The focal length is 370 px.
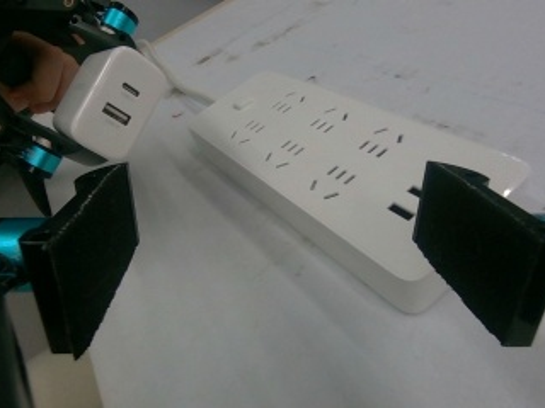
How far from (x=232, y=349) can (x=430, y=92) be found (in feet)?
0.748

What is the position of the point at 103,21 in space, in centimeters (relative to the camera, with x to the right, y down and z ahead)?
(-8.3, -8.9, 17.4)

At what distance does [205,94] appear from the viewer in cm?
36.5

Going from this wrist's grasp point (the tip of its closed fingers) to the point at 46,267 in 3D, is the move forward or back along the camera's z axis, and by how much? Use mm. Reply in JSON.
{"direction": "back", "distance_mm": 48}

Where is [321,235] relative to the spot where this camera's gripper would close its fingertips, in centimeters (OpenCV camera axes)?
(2.5, 1.0, 8.6)

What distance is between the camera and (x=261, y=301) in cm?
20.1

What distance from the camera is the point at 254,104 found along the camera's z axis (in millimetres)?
281

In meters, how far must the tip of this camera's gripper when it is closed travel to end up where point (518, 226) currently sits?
0.061

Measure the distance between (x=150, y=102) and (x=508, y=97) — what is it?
0.231 meters

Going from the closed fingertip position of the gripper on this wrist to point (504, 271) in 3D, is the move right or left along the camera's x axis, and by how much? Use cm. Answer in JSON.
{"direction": "right", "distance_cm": 4.5}

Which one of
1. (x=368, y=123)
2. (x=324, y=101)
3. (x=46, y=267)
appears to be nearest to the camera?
(x=46, y=267)

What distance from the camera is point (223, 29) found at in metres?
0.493

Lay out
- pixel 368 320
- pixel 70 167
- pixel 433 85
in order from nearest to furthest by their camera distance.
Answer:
pixel 368 320 < pixel 433 85 < pixel 70 167

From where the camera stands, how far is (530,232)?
7.0 centimetres

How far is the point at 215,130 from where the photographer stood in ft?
0.895

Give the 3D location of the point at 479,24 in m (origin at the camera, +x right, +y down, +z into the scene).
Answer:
(0.174, -0.152, 0.324)

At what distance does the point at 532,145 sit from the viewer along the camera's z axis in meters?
0.223

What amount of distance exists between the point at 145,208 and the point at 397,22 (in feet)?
0.974

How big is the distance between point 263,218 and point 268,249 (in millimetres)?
26

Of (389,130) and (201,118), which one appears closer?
(389,130)

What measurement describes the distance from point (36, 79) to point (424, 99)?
0.872 feet

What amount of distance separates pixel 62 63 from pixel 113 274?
0.665 ft

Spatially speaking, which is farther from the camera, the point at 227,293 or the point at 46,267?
the point at 227,293

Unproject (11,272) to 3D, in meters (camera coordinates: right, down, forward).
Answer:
(-0.053, 0.014, 0.071)

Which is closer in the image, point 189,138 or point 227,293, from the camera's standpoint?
point 227,293

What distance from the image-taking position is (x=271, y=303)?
19.8 cm

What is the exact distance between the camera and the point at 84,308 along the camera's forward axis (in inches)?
2.93
